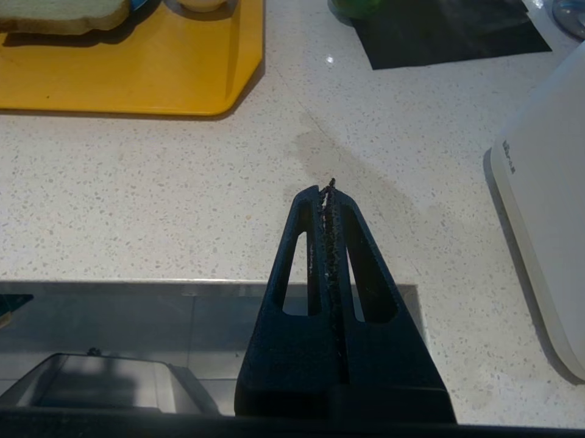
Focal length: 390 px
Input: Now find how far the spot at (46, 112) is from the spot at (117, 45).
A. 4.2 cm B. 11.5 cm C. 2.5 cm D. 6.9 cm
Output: B
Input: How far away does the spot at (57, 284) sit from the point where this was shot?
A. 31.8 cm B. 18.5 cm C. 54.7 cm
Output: A
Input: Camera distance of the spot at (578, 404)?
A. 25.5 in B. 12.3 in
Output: B
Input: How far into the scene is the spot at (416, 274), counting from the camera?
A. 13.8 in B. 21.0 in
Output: A
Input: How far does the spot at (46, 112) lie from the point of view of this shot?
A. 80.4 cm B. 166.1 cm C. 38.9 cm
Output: C
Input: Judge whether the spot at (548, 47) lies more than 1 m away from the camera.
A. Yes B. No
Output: B
